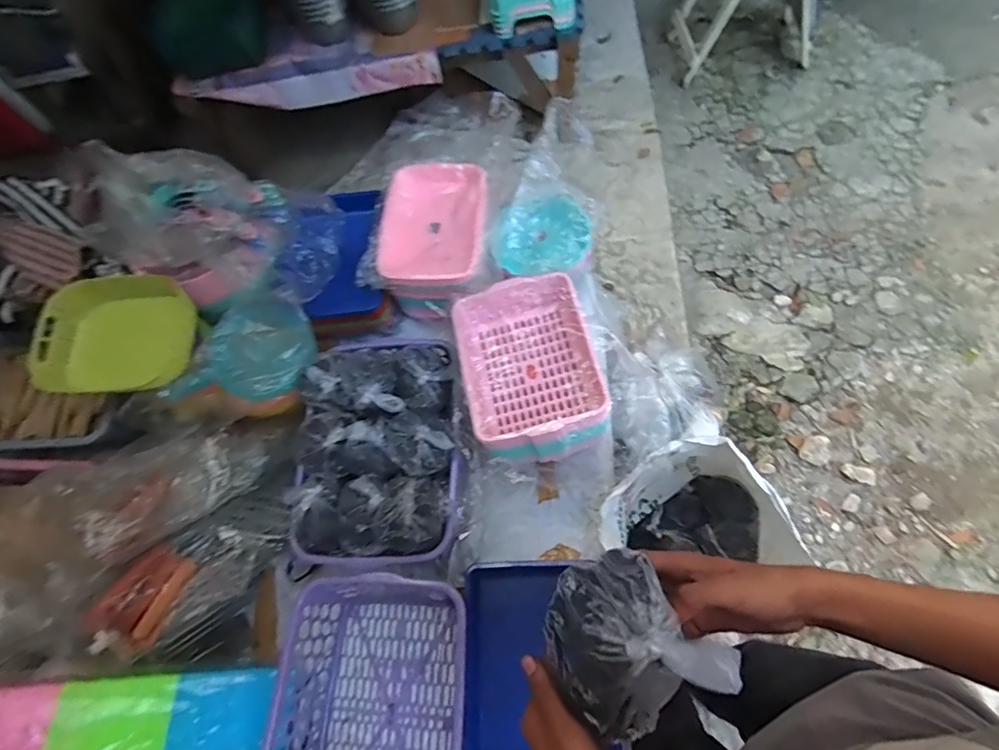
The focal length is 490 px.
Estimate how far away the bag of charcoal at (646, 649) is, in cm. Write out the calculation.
Opposite edges: (570, 566), (648, 733)
Actual size ≈ 14.7 cm
Size in pixels = √((648 - 570)² + (733 - 566)²) = 184 px
Depth = focal length × actual size / size in pixels = 490 × 14.7 / 184 = 39.1 cm
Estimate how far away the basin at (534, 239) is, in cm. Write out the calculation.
Opposite edges: (490, 236), (592, 236)
Actual size ≈ 23.4 cm
Size in pixels = 592 - 490 = 102 px
Depth = focal length × actual size / size in pixels = 490 × 23.4 / 102 = 112.4 cm
